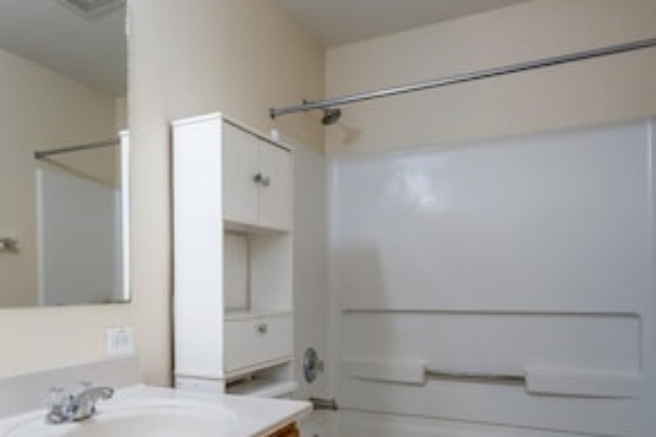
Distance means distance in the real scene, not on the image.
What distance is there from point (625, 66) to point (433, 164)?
0.86 m

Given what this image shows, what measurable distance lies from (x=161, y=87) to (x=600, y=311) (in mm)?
2181

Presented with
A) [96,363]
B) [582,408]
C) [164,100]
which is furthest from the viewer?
[582,408]

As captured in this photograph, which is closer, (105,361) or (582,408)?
(105,361)

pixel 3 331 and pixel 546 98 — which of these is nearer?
pixel 3 331

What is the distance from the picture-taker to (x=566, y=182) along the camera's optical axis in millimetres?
2968

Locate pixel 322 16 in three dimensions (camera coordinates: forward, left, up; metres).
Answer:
(2.97, 0.08, 0.98)

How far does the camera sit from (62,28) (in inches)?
55.5

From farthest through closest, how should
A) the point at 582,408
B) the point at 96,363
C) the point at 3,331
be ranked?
1. the point at 582,408
2. the point at 96,363
3. the point at 3,331

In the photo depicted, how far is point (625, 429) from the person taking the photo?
109 inches

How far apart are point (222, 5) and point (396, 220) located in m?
1.46

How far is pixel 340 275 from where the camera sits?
319cm

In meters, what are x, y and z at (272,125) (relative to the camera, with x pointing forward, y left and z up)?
(2.61, 0.28, 0.41)

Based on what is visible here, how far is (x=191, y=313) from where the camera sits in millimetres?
1698

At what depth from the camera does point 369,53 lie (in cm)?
330

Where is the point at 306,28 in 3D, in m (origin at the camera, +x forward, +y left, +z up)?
(3.06, 0.16, 0.97)

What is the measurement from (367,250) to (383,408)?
844 millimetres

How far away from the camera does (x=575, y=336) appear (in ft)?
9.51

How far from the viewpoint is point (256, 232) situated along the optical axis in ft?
7.29

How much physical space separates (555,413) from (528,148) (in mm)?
1238

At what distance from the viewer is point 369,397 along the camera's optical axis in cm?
306

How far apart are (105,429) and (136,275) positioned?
537mm

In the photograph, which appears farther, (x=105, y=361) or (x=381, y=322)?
(x=381, y=322)
